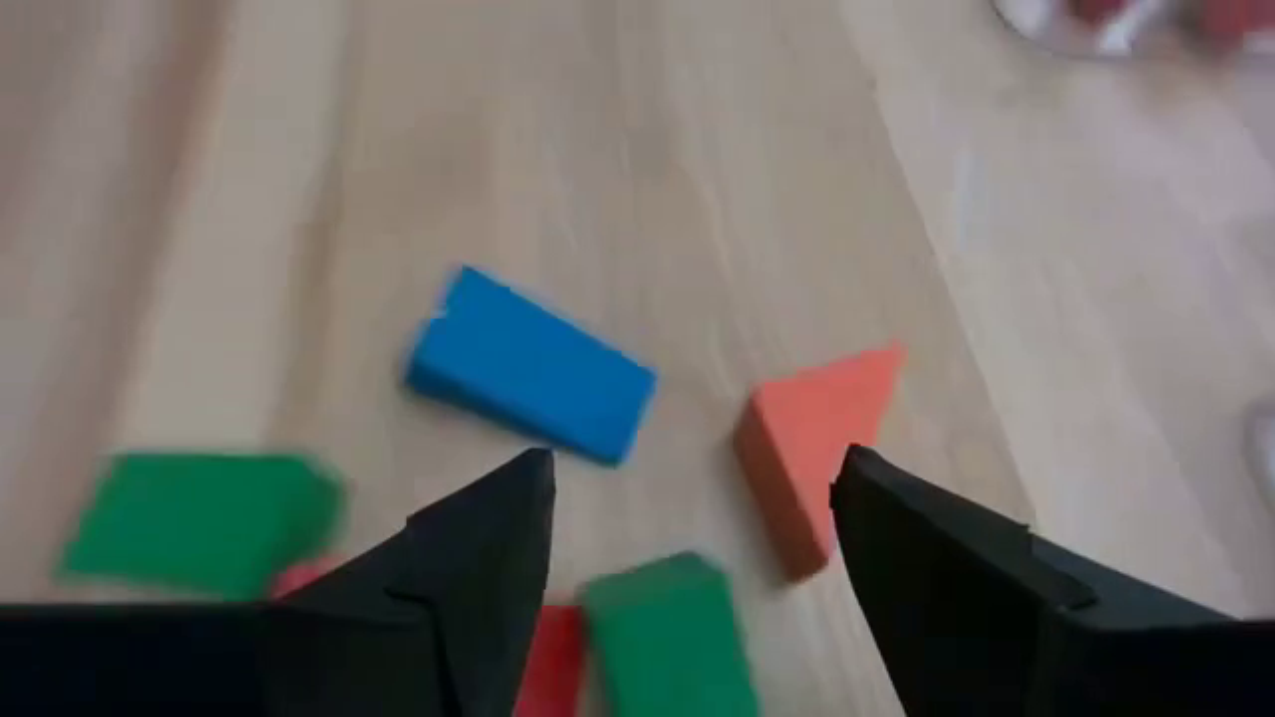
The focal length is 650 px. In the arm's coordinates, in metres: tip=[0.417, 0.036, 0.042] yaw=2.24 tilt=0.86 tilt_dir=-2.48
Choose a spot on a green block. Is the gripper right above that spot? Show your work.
Green block: pixel (670, 636)
Going straight down, the gripper lands at: (684, 543)
Offset right in the picture ≈ -0.005 m
Offset up in the picture ≈ -0.023 m
Picture right, in the arm's axes = (cos(yaw), sin(yaw)) = (cos(2.24), sin(2.24)) = (-0.620, 0.784)
Picture up, in the arm's axes = (-sin(yaw), cos(yaw)) = (-0.784, -0.620)
Move = offset right · picture right + offset up · picture up = -0.005 · (-0.620, 0.784) + (-0.023) · (-0.784, -0.620) = (0.021, 0.010) m
Goal = tip + move = (0.417, 0.036) + (0.021, 0.010) = (0.438, 0.046) m
Length of the move = √(0.021² + 0.010²) = 0.023 m
Lined up (within 0.02 m)? 0.023 ≥ 0.02, so no
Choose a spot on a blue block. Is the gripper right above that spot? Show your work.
Blue block: pixel (530, 367)
Going straight down, the gripper lands at: (684, 543)
Offset right in the picture ≈ -0.036 m
Offset up in the picture ≈ 0.036 m
Picture right, in the arm's axes = (cos(yaw), sin(yaw)) = (cos(2.24), sin(2.24)) = (-0.620, 0.784)
Picture up, in the arm's axes = (-sin(yaw), cos(yaw)) = (-0.784, -0.620)
Move = offset right · picture right + offset up · picture up = -0.036 · (-0.620, 0.784) + 0.036 · (-0.784, -0.620) = (-0.006, -0.051) m
Goal = tip + move = (0.417, 0.036) + (-0.006, -0.051) = (0.411, -0.015) m
Length of the move = √((-0.006)² + (-0.051)²) = 0.051 m
Lined up (within 0.02 m)? 0.051 ≥ 0.02, so no
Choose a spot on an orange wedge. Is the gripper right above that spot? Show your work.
Orange wedge: pixel (815, 457)
Going straight down, the gripper lands at: (684, 543)
Offset right in the picture ≈ 0.029 m
Offset up in the picture ≈ 0.014 m
Picture right, in the arm's axes = (cos(yaw), sin(yaw)) = (cos(2.24), sin(2.24)) = (-0.620, 0.784)
Picture up, in the arm's axes = (-sin(yaw), cos(yaw)) = (-0.784, -0.620)
Move = offset right · picture right + offset up · picture up = 0.029 · (-0.620, 0.784) + 0.014 · (-0.784, -0.620) = (-0.029, 0.014) m
Goal = tip + move = (0.417, 0.036) + (-0.029, 0.014) = (0.388, 0.050) m
Length of the move = √((-0.029)² + 0.014²) = 0.032 m
Lined up (within 0.02 m)? 0.032 ≥ 0.02, so no
